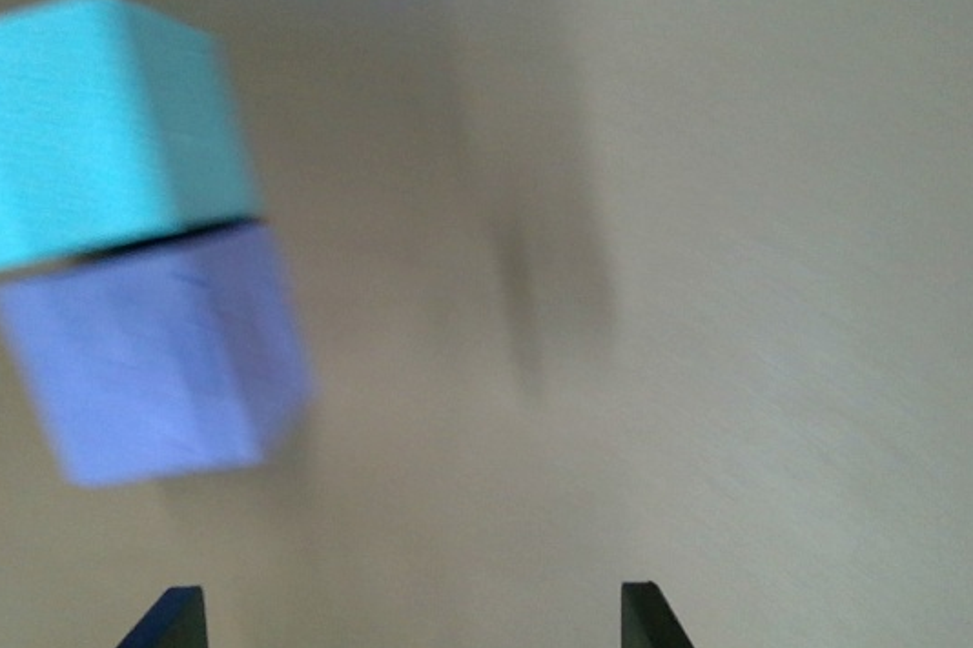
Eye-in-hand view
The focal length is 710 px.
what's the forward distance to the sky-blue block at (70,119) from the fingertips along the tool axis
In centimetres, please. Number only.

2.7

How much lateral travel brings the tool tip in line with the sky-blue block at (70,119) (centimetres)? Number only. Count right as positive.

-8.8

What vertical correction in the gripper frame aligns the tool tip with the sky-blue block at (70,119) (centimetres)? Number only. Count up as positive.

11.2

